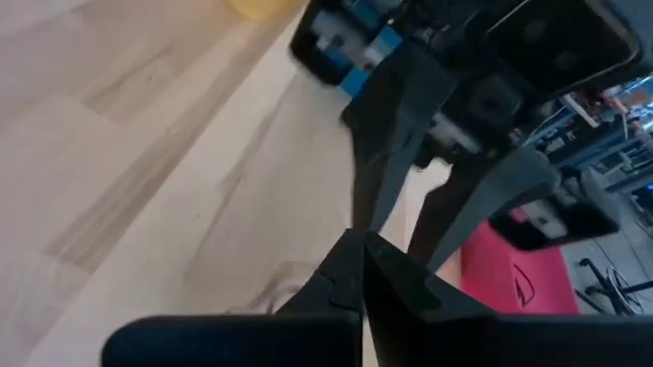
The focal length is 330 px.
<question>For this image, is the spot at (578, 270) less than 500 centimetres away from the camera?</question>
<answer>yes</answer>
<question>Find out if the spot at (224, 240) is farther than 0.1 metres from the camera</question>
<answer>yes</answer>
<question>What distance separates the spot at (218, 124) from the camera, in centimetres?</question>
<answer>29.1</answer>
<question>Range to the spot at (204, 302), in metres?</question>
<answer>0.213</answer>
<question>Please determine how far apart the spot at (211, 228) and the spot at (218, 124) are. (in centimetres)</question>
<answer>10.0</answer>
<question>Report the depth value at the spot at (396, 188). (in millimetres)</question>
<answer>128</answer>
